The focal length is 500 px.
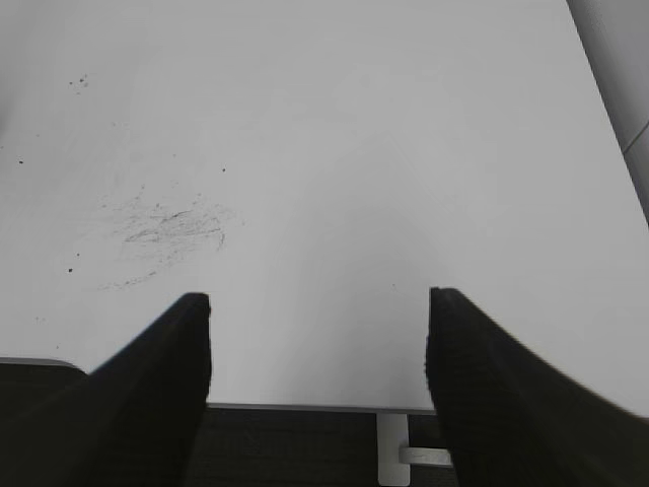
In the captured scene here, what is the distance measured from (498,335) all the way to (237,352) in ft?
0.886

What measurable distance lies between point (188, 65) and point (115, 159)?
125 millimetres

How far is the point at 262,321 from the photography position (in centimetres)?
35.2

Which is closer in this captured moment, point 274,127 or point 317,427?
point 274,127

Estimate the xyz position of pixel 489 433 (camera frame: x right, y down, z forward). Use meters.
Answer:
(0.027, 0.035, 0.084)

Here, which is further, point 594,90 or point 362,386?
point 594,90

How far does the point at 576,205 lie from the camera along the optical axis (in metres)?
0.412

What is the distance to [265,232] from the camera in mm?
389

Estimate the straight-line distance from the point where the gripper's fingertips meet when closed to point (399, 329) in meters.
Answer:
0.242

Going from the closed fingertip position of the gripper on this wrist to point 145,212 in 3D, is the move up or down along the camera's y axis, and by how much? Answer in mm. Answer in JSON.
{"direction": "up", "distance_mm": 35}

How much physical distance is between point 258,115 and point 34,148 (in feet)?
0.621

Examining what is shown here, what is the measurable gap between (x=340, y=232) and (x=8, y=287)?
243mm

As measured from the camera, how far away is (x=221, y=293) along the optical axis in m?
0.362

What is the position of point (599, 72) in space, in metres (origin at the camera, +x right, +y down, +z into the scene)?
(0.287, -0.160, 0.529)

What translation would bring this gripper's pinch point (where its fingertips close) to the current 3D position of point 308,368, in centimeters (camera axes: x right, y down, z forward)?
(-1.1, 7.2, 21.5)

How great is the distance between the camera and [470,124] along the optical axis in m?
0.455

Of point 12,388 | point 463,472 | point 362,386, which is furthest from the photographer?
point 12,388

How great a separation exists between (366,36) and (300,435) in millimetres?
836

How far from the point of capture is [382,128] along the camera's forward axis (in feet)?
1.473

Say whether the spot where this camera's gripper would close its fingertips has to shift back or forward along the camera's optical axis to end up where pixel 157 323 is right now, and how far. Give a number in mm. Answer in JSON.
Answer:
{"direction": "back", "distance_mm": 21}

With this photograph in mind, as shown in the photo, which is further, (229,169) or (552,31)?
(552,31)

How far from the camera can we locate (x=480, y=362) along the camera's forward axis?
0.290 ft

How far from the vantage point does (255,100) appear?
460mm

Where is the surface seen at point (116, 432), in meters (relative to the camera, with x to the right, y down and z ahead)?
(-0.028, 0.028, 0.068)

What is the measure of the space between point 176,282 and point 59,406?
0.985 ft

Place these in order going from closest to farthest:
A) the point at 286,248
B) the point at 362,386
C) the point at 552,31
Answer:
1. the point at 362,386
2. the point at 286,248
3. the point at 552,31

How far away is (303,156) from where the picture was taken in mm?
429
